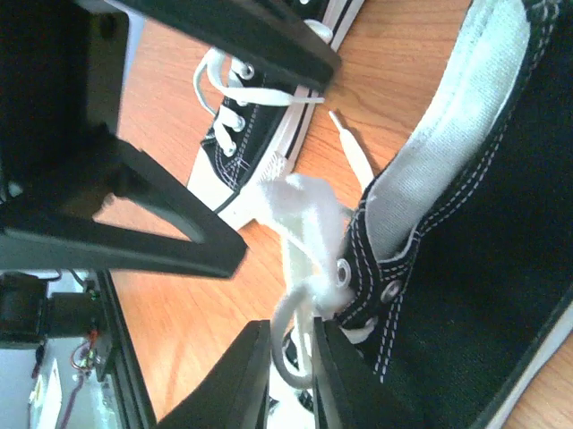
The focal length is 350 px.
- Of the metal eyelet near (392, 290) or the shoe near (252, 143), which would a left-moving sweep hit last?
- the shoe
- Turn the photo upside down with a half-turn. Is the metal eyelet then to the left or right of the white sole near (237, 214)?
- left
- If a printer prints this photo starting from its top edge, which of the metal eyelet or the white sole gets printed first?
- the white sole
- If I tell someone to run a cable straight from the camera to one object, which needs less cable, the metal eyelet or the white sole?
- the metal eyelet
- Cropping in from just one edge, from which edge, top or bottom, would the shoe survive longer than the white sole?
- bottom
